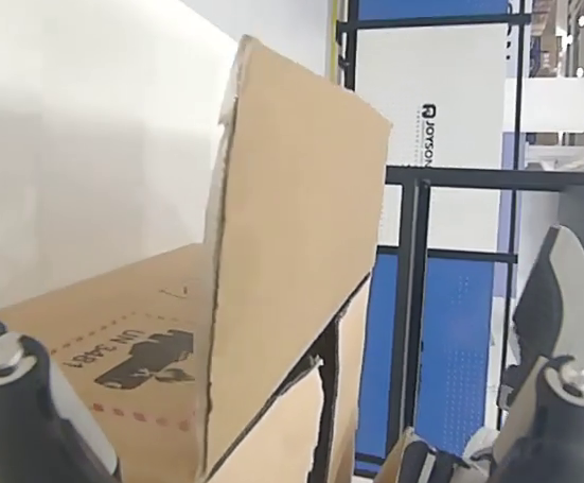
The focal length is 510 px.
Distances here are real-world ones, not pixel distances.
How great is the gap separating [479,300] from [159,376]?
3.21 metres

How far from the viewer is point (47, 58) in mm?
275

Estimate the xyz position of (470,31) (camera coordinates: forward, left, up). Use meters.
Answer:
(3.026, -1.101, 1.295)

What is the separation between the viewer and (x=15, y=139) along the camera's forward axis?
263 millimetres

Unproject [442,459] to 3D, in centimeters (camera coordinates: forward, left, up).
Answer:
(45.6, -13.4, -19.4)

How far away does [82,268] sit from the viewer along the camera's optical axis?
1.062ft

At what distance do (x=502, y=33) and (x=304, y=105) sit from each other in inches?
130.10

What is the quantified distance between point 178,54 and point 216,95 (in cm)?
7.4

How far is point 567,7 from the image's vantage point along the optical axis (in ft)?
16.90

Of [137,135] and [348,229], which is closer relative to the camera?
[348,229]

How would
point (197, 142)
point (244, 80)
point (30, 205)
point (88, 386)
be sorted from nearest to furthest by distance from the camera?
point (244, 80) → point (88, 386) → point (30, 205) → point (197, 142)

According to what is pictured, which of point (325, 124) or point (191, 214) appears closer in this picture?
point (325, 124)

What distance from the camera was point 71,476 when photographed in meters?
0.07

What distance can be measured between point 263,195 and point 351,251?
0.16 meters

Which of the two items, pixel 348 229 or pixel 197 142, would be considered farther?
pixel 197 142

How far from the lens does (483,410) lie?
3216 mm

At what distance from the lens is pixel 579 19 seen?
5.17 m

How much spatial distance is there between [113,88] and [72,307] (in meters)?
0.15

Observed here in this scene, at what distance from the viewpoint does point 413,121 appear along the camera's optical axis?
3182 millimetres

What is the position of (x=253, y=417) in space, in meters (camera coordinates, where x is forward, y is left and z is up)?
(0.178, 0.013, -0.060)

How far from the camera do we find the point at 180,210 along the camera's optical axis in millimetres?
430

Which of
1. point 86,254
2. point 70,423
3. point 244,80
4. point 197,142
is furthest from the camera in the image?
point 197,142

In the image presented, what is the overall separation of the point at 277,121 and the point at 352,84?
334.5 centimetres
